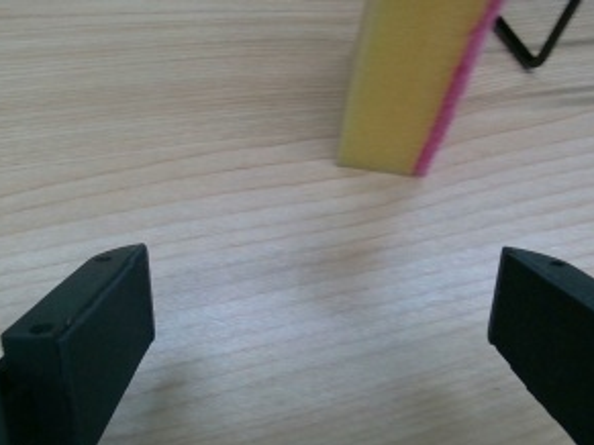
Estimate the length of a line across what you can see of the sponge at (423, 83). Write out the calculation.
True size ≈ 2.9 cm
Endpoints: (356, 71), (463, 90)
Apparent size = √((463 - 356)² + (90 - 71)²) = 109 px
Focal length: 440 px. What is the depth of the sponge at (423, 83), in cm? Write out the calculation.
Distance = focal length × true size / apparent size = 440 × 2.9 / 109 = 11.7 cm
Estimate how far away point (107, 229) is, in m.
0.13
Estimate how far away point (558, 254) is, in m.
0.14
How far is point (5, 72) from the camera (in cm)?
16.7
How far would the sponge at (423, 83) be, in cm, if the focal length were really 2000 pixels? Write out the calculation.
Distance = focal length × true size / apparent size = 2000 × 2.9 / 109 = 53.2 cm
